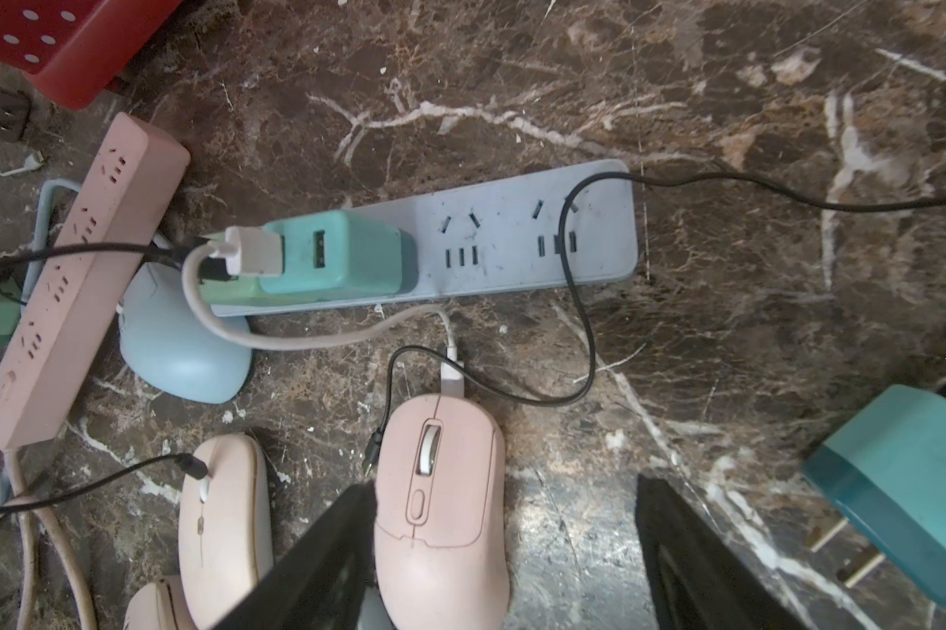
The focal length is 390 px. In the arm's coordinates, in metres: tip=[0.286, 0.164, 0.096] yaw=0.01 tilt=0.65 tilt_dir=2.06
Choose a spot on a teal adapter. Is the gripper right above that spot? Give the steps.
Teal adapter: pixel (341, 249)
Spot straight below the gripper: (571, 421)
Gap right in the image ≈ -0.063 m
Gap up in the image ≈ 0.065 m
Image right, in the arm's axes = (cos(yaw), sin(yaw)) = (cos(0.01), sin(0.01)) = (1.000, 0.010)
Image up, in the arm's axes = (-sin(yaw), cos(yaw)) = (-0.010, 1.000)
Move = gap right * image right + gap up * image up = -0.063 * (1.000, 0.010) + 0.065 * (-0.010, 1.000) = (-0.064, 0.064) m
New position = tip + move = (0.286, 0.164) + (-0.064, 0.064) = (0.222, 0.228) m
Distance to move = sqrt((-0.064)^2 + 0.064^2) = 0.091 m
Lined up (within 0.02 m)? 0.091 >= 0.02, so no
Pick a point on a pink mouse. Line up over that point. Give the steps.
Pink mouse: pixel (441, 566)
Spot straight below the gripper: (571, 421)
Gap right in the image ≈ -0.046 m
Gap up in the image ≈ -0.050 m
Image right, in the arm's axes = (cos(yaw), sin(yaw)) = (cos(0.01), sin(0.01)) = (1.000, 0.010)
Image up, in the arm's axes = (-sin(yaw), cos(yaw)) = (-0.010, 1.000)
Move = gap right * image right + gap up * image up = -0.046 * (1.000, 0.010) + (-0.050) * (-0.010, 1.000) = (-0.045, -0.050) m
New position = tip + move = (0.286, 0.164) + (-0.045, -0.050) = (0.241, 0.114) m
Distance to move = sqrt((-0.045)^2 + (-0.050)^2) = 0.067 m
Already lined up (within 0.02 m)? 0.067 >= 0.02, so no
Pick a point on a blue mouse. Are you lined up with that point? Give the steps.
Blue mouse: pixel (176, 355)
Spot straight below the gripper: (571, 421)
Gap right in the image ≈ -0.217 m
Gap up in the image ≈ 0.024 m
Image right, in the arm's axes = (cos(yaw), sin(yaw)) = (cos(0.01), sin(0.01)) = (1.000, 0.010)
Image up, in the arm's axes = (-sin(yaw), cos(yaw)) = (-0.010, 1.000)
Move = gap right * image right + gap up * image up = -0.217 * (1.000, 0.010) + 0.024 * (-0.010, 1.000) = (-0.217, 0.022) m
New position = tip + move = (0.286, 0.164) + (-0.217, 0.022) = (0.069, 0.186) m
Distance to move = sqrt((-0.217)^2 + 0.022^2) = 0.218 m
Lined up (within 0.02 m)? 0.218 >= 0.02, so no
